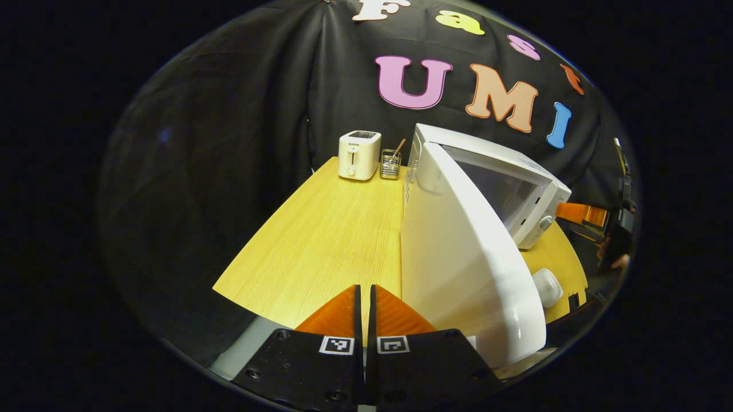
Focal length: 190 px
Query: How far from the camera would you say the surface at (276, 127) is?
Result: 0.619 m
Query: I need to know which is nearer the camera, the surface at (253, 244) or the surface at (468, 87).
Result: the surface at (253, 244)
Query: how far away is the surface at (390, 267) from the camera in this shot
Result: 0.355 m
